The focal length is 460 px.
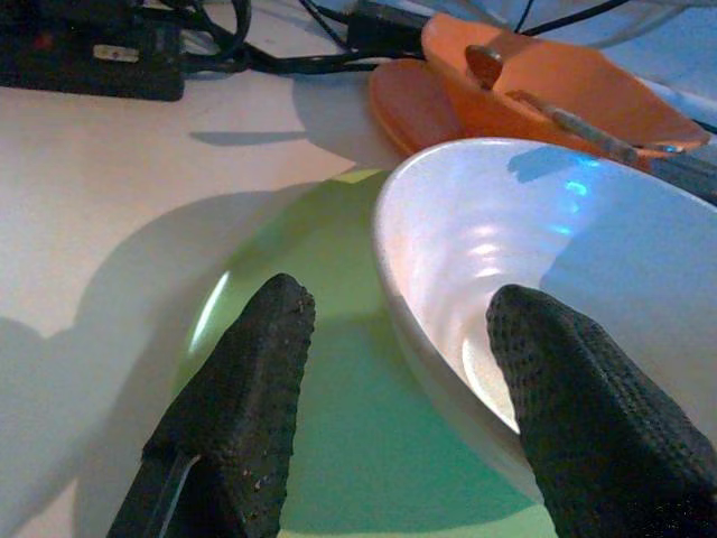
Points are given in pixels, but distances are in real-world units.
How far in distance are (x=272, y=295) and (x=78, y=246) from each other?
13.0 cm

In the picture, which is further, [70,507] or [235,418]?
[70,507]

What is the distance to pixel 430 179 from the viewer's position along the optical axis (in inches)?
5.70

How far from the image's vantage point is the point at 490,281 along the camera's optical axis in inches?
6.91

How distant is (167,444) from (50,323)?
12.3cm

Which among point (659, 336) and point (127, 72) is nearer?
point (659, 336)

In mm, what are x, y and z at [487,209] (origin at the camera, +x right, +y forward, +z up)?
(47, 171, 25)

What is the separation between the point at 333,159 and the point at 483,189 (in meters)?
0.116

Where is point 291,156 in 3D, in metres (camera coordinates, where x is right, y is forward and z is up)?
(-0.041, 0.252, 0.067)

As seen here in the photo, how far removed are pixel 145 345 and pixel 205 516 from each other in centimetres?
11.1

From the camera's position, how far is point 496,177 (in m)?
0.166

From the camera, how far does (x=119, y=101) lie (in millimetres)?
264

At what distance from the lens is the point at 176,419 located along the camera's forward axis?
63 millimetres

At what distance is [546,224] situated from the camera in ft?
0.585

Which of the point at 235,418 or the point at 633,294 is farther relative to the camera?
the point at 633,294

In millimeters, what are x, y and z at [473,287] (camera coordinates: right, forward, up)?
(41, 172, -5)

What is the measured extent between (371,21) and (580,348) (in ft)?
1.258

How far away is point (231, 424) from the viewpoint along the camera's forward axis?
2.37 inches

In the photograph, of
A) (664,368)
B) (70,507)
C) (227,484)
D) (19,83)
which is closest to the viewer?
(227,484)

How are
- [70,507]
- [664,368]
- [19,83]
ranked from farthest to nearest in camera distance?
[19,83] > [664,368] > [70,507]

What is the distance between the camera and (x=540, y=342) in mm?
78

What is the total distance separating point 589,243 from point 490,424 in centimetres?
11.2

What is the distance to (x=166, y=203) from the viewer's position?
0.672ft
